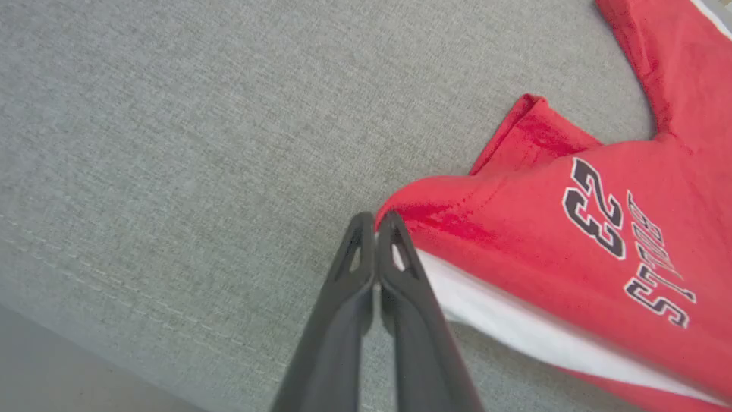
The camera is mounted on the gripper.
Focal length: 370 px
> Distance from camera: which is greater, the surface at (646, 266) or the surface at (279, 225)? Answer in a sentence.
For the surface at (646, 266) versus the surface at (279, 225), the deeper object is the surface at (646, 266).
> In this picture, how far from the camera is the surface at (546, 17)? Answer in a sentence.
The surface at (546, 17) has a depth from the camera of 217 mm.
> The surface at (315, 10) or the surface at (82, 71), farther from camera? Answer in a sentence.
In terms of distance to the camera, between the surface at (315, 10) and the surface at (82, 71) the larger belongs to the surface at (315, 10).
